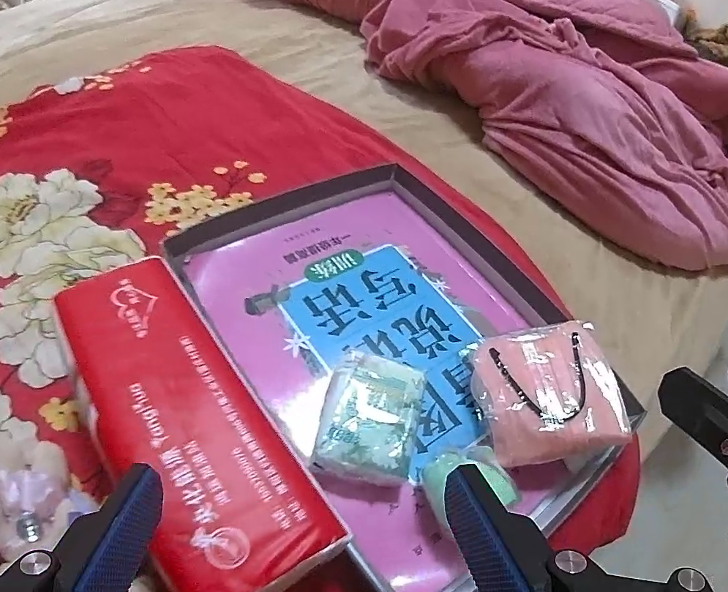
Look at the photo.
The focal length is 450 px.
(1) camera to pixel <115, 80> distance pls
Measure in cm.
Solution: That's 50.7 cm.
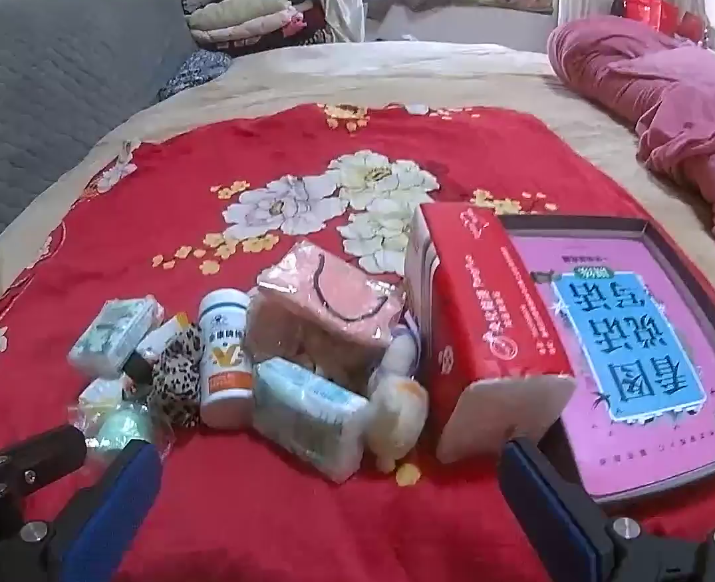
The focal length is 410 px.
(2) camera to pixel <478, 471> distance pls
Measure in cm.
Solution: That's 23.4 cm.
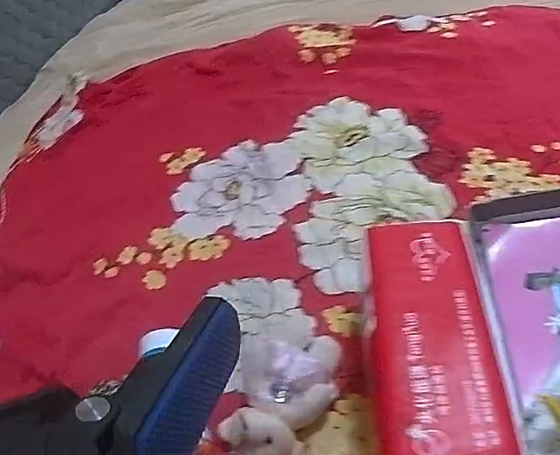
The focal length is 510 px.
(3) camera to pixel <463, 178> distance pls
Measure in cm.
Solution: That's 47.2 cm.
